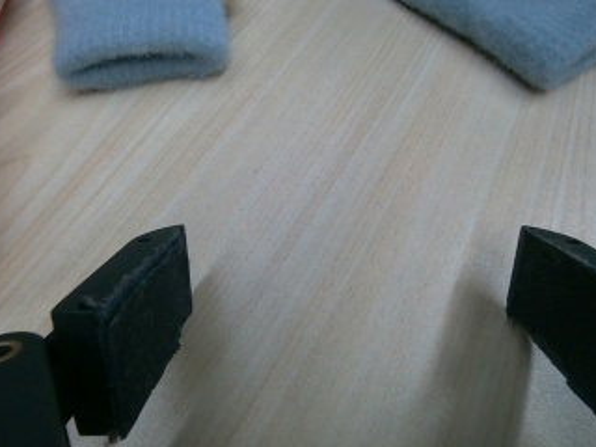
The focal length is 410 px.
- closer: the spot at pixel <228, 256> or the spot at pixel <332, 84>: The spot at pixel <228, 256>.
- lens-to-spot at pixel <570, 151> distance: 12 cm.
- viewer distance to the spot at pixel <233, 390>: 10 cm.
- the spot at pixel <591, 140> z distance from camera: 13 cm.
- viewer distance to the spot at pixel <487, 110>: 13 cm.
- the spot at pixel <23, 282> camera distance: 11 cm.
